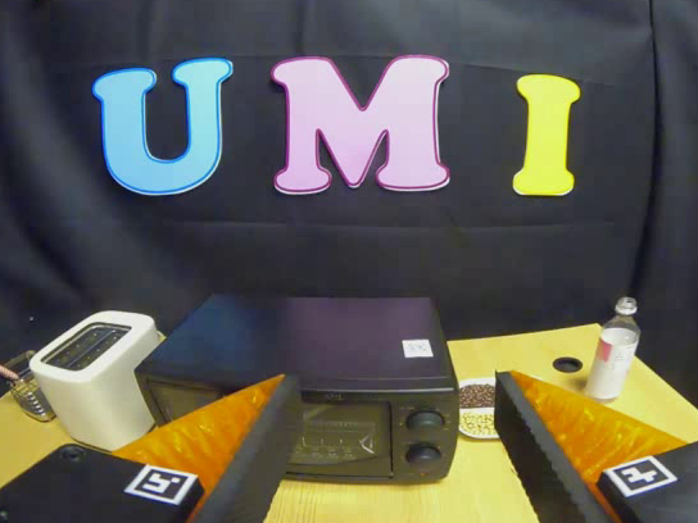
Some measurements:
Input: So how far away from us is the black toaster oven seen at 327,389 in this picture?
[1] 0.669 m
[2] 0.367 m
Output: [2] 0.367 m
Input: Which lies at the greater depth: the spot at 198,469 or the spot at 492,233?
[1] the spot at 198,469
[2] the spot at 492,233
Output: [2] the spot at 492,233
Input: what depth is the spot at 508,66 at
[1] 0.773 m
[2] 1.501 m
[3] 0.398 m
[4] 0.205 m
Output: [1] 0.773 m
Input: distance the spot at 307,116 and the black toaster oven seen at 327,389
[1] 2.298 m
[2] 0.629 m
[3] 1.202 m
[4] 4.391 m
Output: [2] 0.629 m
